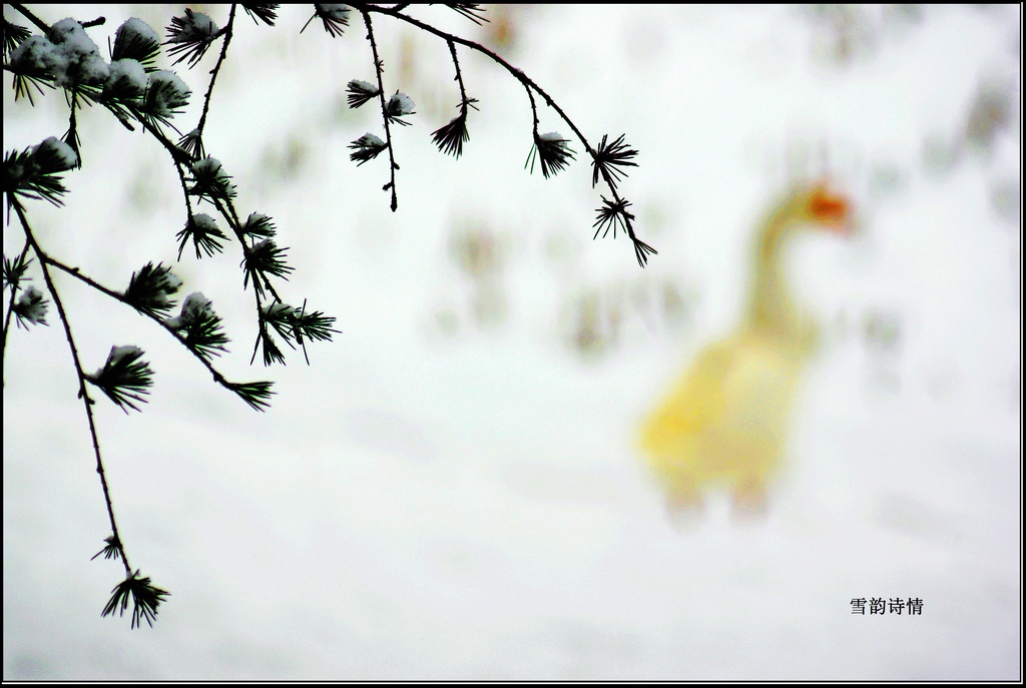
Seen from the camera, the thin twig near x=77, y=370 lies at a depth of 57 centimeters.
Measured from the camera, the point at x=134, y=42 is 64 centimeters away.
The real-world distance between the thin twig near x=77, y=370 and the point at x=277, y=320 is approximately 14 centimeters.
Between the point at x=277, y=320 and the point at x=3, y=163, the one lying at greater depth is the point at x=277, y=320.
